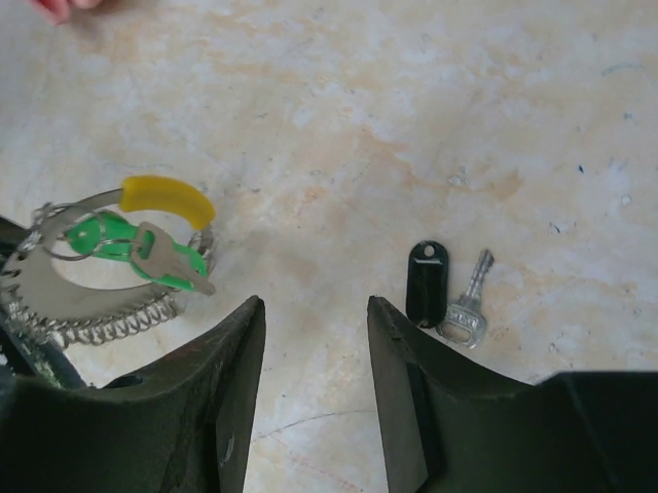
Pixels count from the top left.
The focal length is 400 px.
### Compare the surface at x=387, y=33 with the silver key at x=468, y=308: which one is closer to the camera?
The silver key at x=468, y=308.

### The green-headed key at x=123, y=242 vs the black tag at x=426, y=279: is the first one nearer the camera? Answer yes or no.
Yes.

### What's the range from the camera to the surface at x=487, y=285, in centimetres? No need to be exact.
21 centimetres.

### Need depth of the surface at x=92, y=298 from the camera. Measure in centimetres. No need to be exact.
20 centimetres.

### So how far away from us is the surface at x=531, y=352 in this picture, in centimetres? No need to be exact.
20 centimetres.

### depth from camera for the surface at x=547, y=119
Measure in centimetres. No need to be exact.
22 centimetres.

